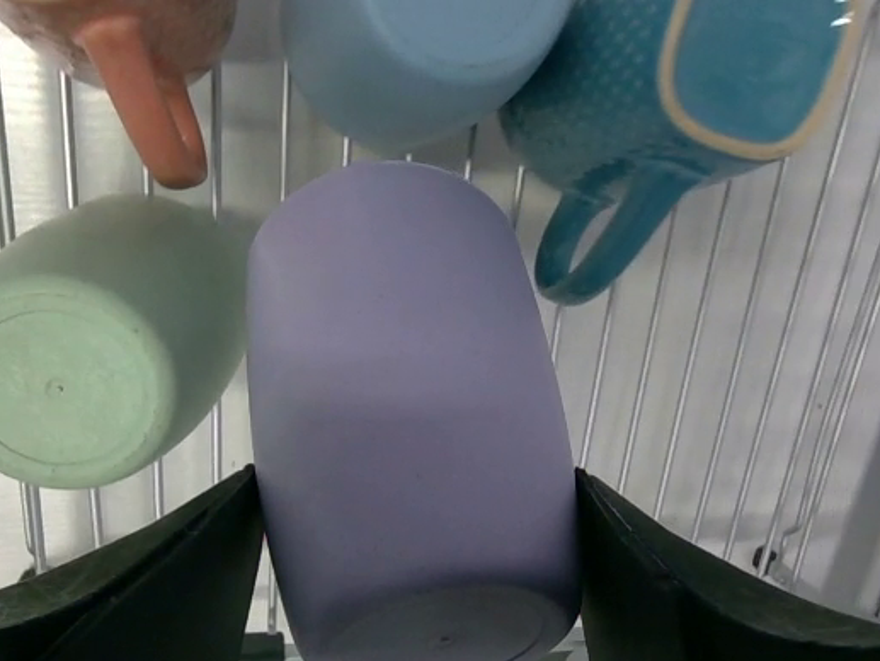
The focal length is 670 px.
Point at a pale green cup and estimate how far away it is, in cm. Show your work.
Pixel: (87, 350)
Endpoints: (9, 247), (192, 430)
Apparent size = sqrt((192 - 9)^2 + (430 - 247)^2) = 259 px
Actual size: about 6.0 cm
Distance from the camera = focal length * actual size / apparent size = 670 * 6.0 / 259 = 15.5 cm
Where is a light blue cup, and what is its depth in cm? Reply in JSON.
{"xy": [657, 97], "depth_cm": 16.5}
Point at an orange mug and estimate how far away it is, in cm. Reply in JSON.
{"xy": [140, 50], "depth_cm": 16.3}
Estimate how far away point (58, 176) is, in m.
0.270
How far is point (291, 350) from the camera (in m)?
0.135
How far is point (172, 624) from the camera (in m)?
0.099
